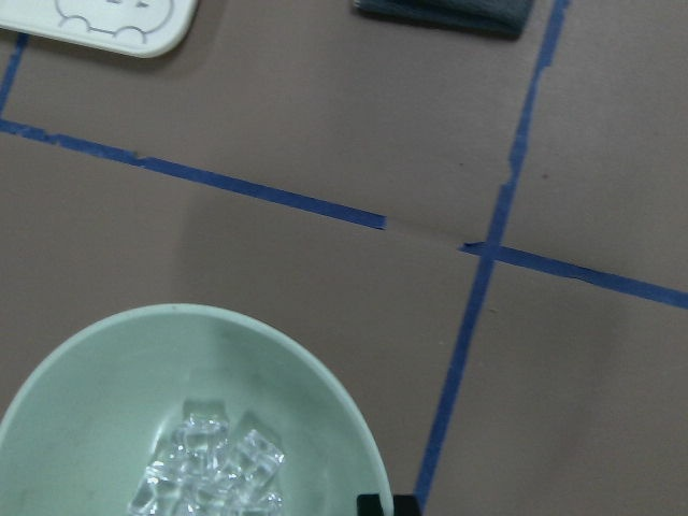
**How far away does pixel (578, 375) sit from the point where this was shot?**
0.311 metres

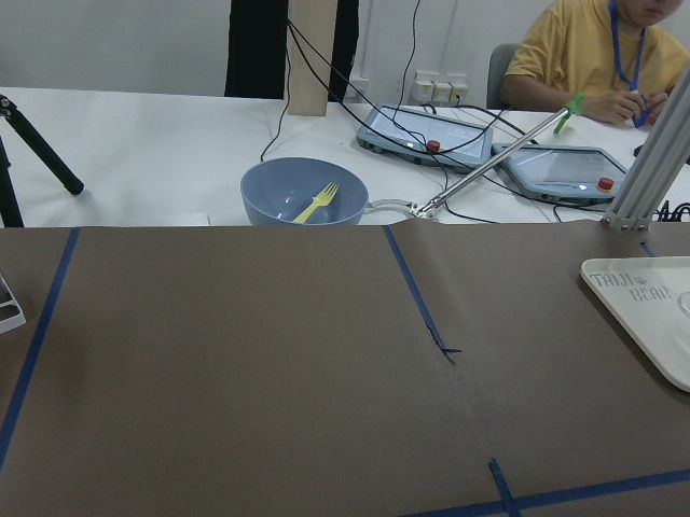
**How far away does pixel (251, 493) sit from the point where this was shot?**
0.393 metres

